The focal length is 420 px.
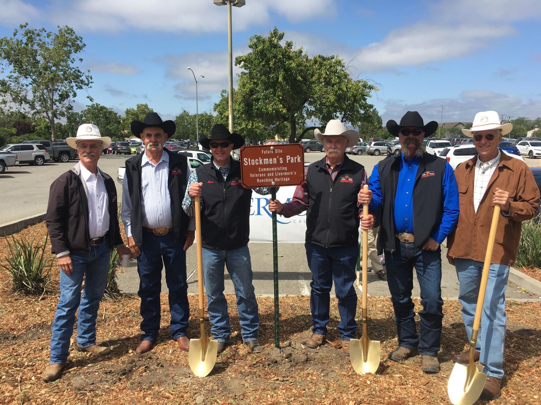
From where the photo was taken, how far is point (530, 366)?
3.74 metres

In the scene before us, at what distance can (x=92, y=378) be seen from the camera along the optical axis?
11.6 ft

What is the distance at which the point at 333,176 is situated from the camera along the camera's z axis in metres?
3.88

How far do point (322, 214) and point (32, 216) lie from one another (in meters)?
8.50

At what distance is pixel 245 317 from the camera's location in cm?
407

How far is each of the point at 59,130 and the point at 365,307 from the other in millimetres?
60626

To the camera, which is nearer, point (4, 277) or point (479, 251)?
point (479, 251)

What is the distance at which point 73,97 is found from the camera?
4181 centimetres

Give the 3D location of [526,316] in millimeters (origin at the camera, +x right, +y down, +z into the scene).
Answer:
(2971, 1325, 4863)

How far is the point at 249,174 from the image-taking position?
12.3 feet

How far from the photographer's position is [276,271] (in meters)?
3.93

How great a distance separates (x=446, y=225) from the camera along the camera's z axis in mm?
3484

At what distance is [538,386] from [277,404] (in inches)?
84.7

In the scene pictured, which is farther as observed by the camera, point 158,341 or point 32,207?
point 32,207

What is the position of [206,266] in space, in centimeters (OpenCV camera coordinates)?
(-60, 61, 396)

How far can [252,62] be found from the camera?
15445mm

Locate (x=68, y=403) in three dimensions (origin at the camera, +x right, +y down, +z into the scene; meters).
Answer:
(-1.57, 1.56, 3.24)

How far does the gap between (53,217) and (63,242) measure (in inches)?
8.9

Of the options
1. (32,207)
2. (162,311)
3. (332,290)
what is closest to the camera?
(162,311)

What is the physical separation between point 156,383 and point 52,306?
2.23 meters

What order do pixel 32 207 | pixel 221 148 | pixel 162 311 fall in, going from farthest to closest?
pixel 32 207, pixel 162 311, pixel 221 148

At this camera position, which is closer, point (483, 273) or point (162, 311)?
point (483, 273)

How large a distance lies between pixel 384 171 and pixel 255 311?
1.82 meters
